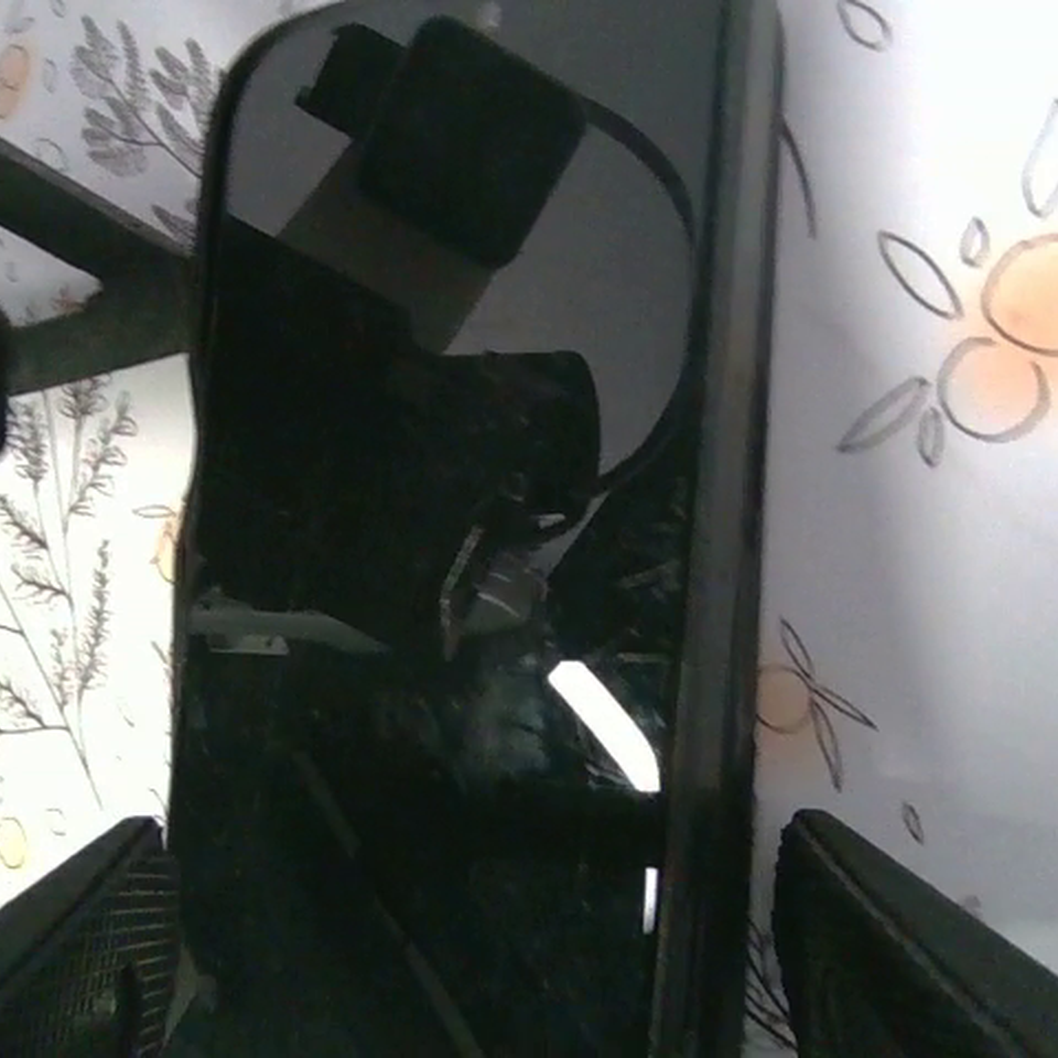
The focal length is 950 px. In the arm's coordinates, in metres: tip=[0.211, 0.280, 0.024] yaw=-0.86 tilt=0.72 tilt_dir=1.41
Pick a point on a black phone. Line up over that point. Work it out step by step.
Black phone: pixel (472, 545)
Spot straight below the gripper: (485, 873)
Offset right in the picture ≈ 0.001 m
Offset up in the picture ≈ 0.033 m
Picture right, in the arm's axes = (cos(yaw), sin(yaw)) = (cos(-0.86), sin(-0.86)) = (0.652, -0.758)
Picture up, in the arm's axes = (-sin(yaw), cos(yaw)) = (0.758, 0.652)
Move = offset right · picture right + offset up · picture up = 0.001 · (0.652, -0.758) + 0.033 · (0.758, 0.652) = (0.026, 0.021) m
New position = tip + move = (0.211, 0.280) + (0.026, 0.021) = (0.237, 0.301) m
Length of the move = √(0.026² + 0.021²) = 0.033 m
Lined up to begin with (within 0.02 m)? 0.033 ≥ 0.02, so no
